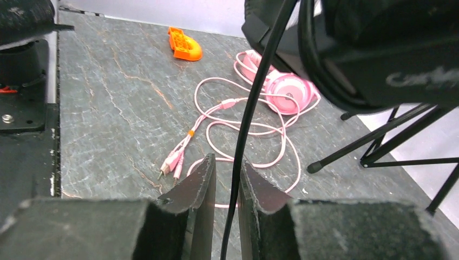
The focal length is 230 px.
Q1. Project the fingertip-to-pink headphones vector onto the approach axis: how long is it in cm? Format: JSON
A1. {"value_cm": 29.2}

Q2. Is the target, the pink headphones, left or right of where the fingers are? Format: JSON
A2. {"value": "right"}

